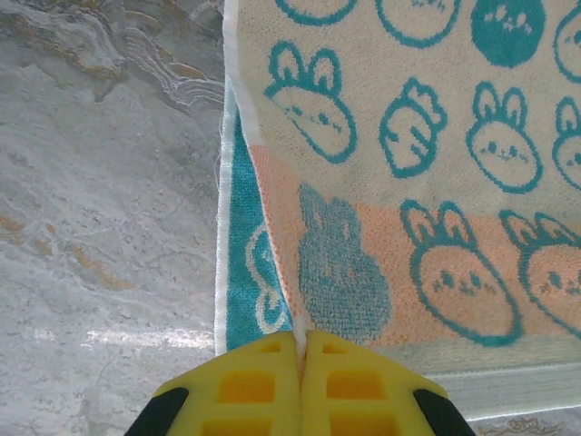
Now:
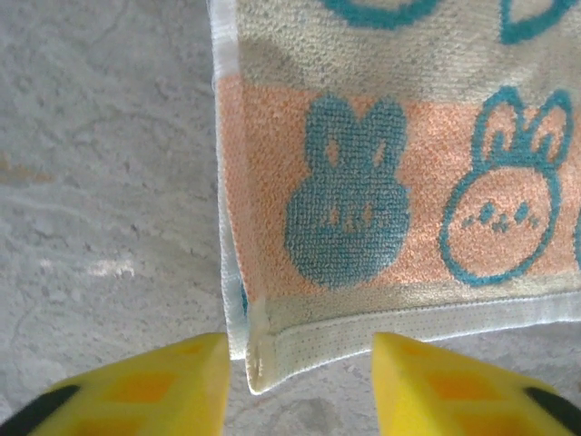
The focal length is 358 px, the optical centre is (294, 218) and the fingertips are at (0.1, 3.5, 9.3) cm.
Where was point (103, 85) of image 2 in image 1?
[167, 238]
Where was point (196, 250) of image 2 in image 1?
[208, 326]
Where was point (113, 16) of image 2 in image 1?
[175, 206]
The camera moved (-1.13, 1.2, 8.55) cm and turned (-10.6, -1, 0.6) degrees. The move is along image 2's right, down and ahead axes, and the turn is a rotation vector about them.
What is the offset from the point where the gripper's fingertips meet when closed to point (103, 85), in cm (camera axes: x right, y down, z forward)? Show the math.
Match in image 1: (167, 238)
Lens distortion: small
Without the rotation = (167, 238) rotated by (10.6, 1, -0.6) degrees = (173, 173)
Parallax in y = 173 - 85 = 88 px
Pixels from centre = 173 - 218 = -45 px
Depth = (focal length * move down - pixels from centre * move ahead) / parallax = (358 * 1.2 - (-45) * 8.55) / 88 = (429.6 - (-384.75)) / 88 = 814.35 / 88 = 9.3 cm
Right of the camera = (x - centre x) * depth / focal length = (103 - 294) * 9.3 / 358 = -5.0 cm
Down from the camera = (y - centre y) * depth / focal length = (85 - 218) * 9.3 / 358 = -3.5 cm
Offset = (right, down, depth) - fingertips = (-5.0, -3.5, 9.3) - (0.1, 3.5, 9.3) = (-5.1, -7.0, 0.0) cm
Between the fingers? no
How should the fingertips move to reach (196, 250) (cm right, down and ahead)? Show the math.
Match in image 1: (208, 326)
Lens distortion: small
Without the rotation = (208, 326) rotated by (10.6, 1, -0.6) degrees = (218, 257)
Parallax in x = 218 - 196 = 22 px
Pixels from centre = 218 - 294 = -76 px
Depth = (focal length * move right - pixels from centre * move ahead) / parallax = (358 * (-1.13) - (-76) * 8.55) / 22 = (-404.54 - (-649.8)) / 22 = 245.26 / 22 = 11.1 cm
Right of the camera = (x - centre x) * depth / focal length = (196 - 294) * 11.1 / 358 = -3.0 cm
Down from the camera = (y - centre y) * depth / focal length = (250 - 218) * 11.1 / 358 = 1.0 cm
Offset = (right, down, depth) - fingertips = (-3.0, 1.0, 11.1) - (0.1, 3.5, 9.3) = (-3.1, -2.5, 1.8) cm
Between the fingers? no
